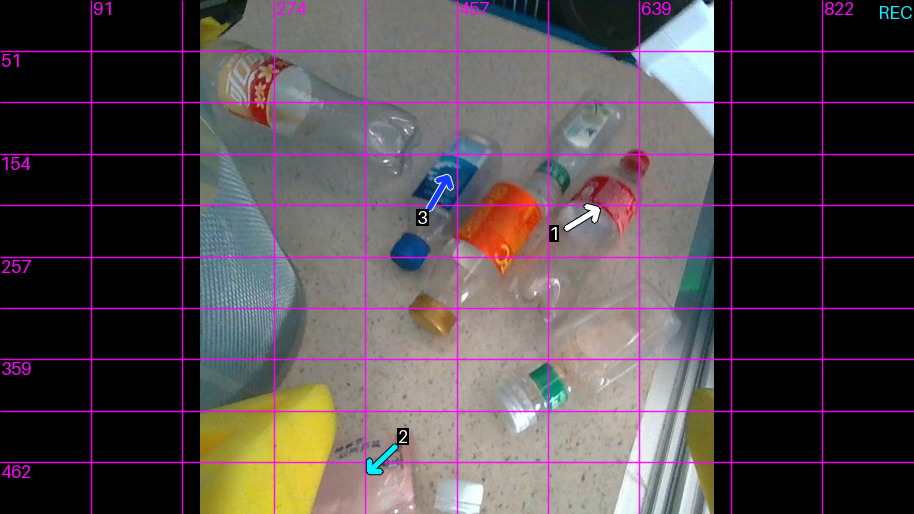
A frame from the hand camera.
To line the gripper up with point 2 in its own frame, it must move 6.6 in down.
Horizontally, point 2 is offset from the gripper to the left.
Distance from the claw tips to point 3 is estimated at 12.8 in.
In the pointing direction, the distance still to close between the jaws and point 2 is 4.0 in.
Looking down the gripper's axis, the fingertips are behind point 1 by 11.8 in.
